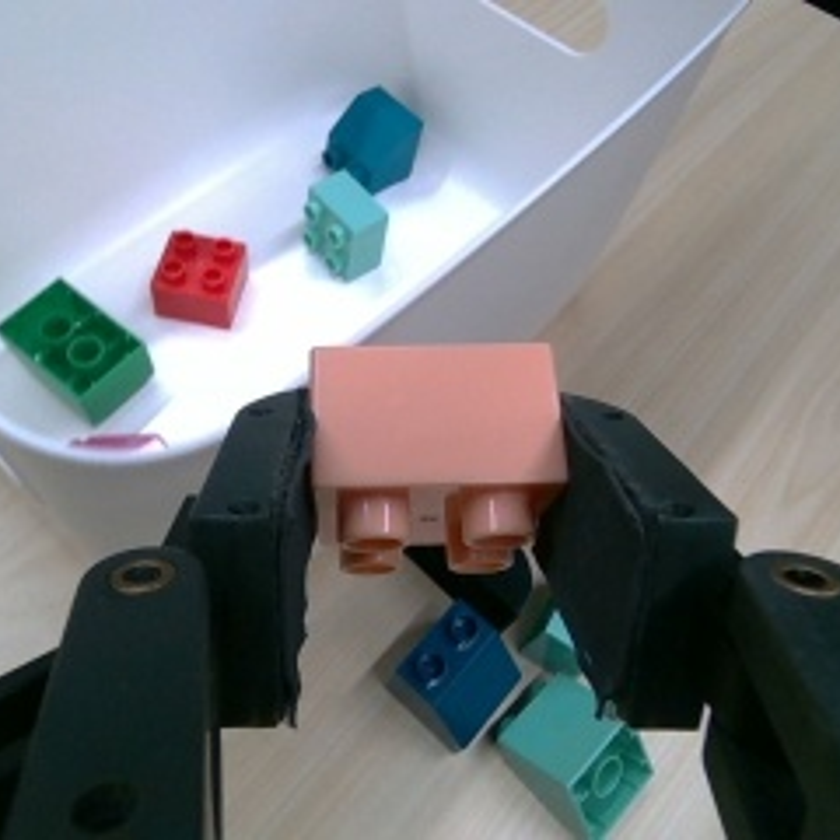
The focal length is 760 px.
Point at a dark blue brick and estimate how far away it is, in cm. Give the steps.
Location: (456, 670)
Opposite edges: (419, 715), (499, 636)
Span in pixels = √((499 − 419)² + (715 − 636)²) = 112 px
Physical span ≈ 3.4 cm
Distance = focal length × physical span ÷ span in pixels = 760 × 3.4 ÷ 112 = 23.1 cm
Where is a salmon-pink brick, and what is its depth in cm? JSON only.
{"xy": [432, 435], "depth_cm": 8.4}
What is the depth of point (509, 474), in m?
0.083
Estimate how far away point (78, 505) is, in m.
0.153
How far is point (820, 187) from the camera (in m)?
0.400
